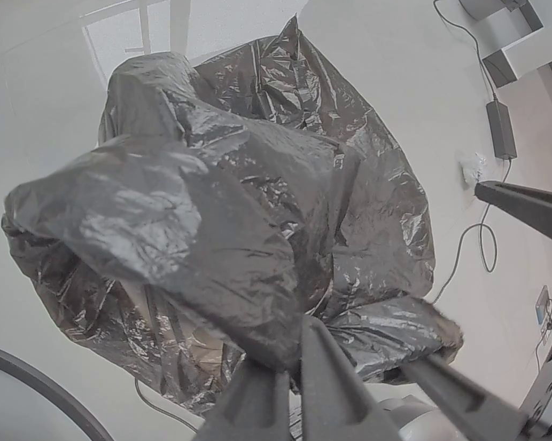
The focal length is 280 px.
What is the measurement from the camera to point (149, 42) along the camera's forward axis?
1.370ft

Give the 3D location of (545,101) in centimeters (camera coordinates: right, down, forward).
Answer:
(151.3, -60.2, 103.6)

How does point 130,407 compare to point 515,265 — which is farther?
point 515,265

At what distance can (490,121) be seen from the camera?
2.492 feet

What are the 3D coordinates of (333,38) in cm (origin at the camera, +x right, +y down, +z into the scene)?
(13.2, -42.3, 55.2)

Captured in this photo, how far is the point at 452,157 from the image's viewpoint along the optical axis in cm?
67.1

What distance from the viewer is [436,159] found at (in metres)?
0.64

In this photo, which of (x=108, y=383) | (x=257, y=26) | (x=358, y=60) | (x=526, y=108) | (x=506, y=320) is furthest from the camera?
(x=526, y=108)

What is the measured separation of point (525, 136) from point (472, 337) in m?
0.86

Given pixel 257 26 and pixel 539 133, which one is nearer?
pixel 257 26

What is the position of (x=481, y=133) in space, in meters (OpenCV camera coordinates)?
(0.678, -0.267, 0.740)

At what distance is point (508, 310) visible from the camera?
0.76m

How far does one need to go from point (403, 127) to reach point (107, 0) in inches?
28.17

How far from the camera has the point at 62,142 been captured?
37.3 centimetres

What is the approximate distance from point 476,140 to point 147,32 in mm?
941

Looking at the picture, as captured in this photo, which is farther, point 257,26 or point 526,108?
point 526,108

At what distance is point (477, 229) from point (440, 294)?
24.5 cm

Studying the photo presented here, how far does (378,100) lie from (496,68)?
27.30 inches

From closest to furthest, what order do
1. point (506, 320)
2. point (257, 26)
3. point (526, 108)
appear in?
1. point (257, 26)
2. point (506, 320)
3. point (526, 108)

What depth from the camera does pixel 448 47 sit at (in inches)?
28.17

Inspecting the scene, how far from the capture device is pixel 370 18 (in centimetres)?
59.8

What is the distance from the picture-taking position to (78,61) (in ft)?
1.23

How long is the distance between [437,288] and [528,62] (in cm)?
92.3
